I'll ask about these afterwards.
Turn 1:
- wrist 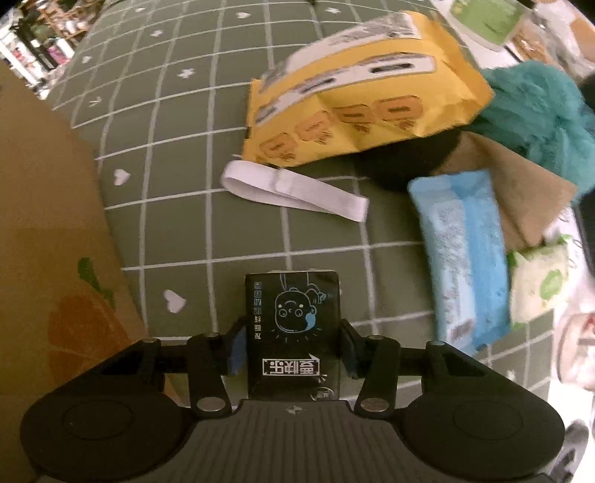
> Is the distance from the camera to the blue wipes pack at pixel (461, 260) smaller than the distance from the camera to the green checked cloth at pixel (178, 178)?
yes
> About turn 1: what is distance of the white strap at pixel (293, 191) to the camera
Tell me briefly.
Somewhere near 15.4 centimeters.
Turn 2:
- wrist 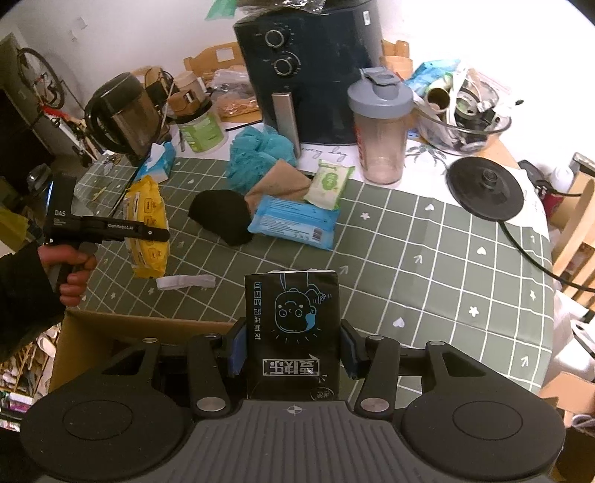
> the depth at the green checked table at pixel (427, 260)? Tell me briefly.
It's roughly 34.6 centimeters from the lens.
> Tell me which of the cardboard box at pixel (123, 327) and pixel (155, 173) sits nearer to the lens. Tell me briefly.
Looks like the cardboard box at pixel (123, 327).
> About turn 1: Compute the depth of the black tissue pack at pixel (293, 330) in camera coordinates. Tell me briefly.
Its depth is about 12.3 centimeters.
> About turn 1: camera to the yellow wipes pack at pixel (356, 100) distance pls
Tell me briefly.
I'd estimate 10.4 centimeters.
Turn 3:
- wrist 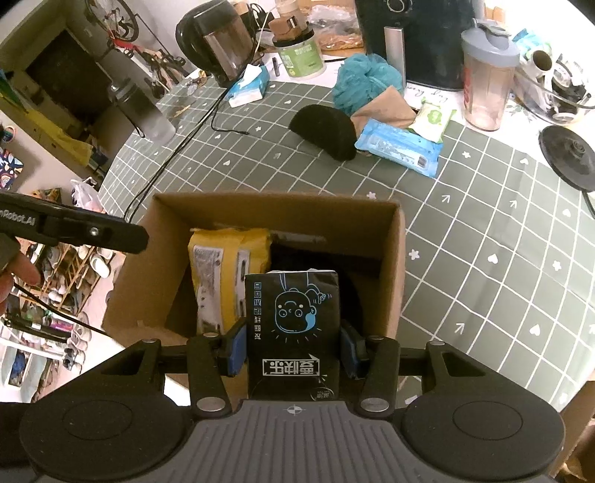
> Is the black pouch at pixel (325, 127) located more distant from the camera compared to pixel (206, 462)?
yes
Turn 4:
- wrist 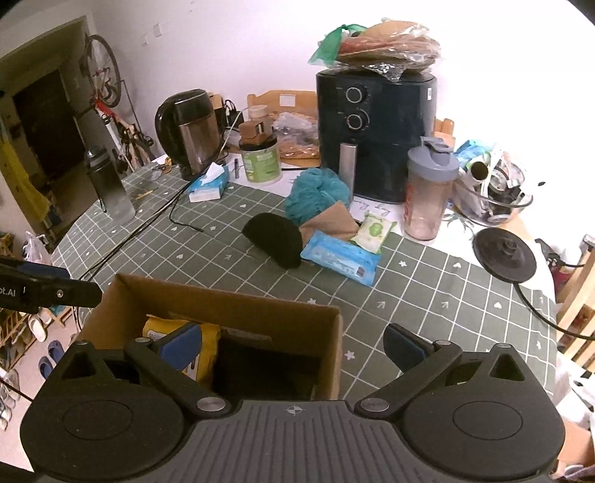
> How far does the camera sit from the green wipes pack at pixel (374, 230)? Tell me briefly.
About 48.2 centimeters from the camera.
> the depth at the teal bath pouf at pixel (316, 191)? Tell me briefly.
48.1 centimeters, roughly.
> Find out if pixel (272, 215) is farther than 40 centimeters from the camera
yes
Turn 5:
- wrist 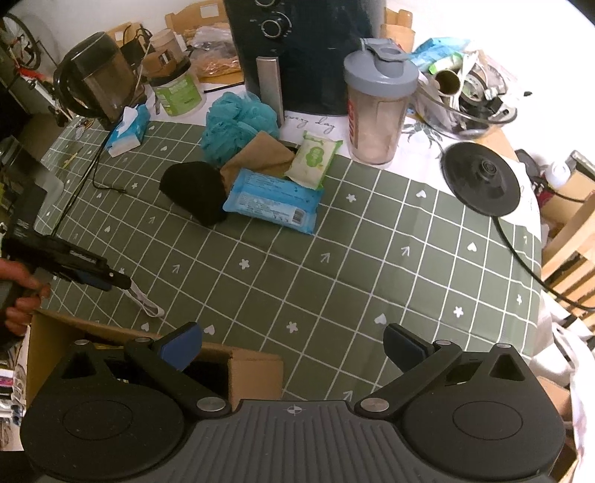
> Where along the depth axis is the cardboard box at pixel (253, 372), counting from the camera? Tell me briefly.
Maybe 18.9 centimeters.
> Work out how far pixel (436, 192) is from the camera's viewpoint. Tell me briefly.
The depth is 36.1 centimeters.
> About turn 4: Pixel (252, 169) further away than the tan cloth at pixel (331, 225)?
yes
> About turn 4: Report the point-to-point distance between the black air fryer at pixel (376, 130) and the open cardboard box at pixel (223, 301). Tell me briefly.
Just about 40.8 centimeters.
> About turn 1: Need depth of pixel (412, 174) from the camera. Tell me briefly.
Its depth is about 14.9 centimeters.
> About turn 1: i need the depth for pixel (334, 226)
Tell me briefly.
It's 16.4 centimeters away.
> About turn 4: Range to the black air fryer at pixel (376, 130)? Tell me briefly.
45.9 centimeters.
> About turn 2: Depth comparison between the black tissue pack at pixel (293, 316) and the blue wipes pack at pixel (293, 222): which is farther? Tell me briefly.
The blue wipes pack.
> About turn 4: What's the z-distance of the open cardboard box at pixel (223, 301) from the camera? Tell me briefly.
It's 24.2 centimeters away.
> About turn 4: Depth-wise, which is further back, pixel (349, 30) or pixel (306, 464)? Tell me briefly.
That would be pixel (349, 30).
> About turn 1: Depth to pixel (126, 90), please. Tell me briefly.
Its depth is about 17.5 centimeters.
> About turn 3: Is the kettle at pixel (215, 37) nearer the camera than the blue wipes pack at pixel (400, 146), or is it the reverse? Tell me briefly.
The blue wipes pack is closest.
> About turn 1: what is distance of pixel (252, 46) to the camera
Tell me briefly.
It's 18.5 centimeters away.
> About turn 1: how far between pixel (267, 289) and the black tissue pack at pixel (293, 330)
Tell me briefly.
It's about 2.2 centimeters.
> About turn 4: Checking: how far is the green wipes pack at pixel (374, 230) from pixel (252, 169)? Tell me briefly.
Approximately 33.8 centimeters.
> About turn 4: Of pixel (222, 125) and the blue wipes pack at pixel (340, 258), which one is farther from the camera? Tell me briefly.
Pixel (222, 125) lies farther out.
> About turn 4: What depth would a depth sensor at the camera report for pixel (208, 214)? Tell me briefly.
I'd say 61.0 centimeters.
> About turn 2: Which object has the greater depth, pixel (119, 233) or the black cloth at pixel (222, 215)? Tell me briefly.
The black cloth at pixel (222, 215).
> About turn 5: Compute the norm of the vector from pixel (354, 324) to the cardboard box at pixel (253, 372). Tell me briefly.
I'd say 15.7 centimeters.
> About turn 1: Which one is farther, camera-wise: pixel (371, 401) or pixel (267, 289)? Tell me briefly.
Farther: pixel (267, 289)
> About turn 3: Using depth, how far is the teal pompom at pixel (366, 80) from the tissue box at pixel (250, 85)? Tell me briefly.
About 30.1 centimeters.
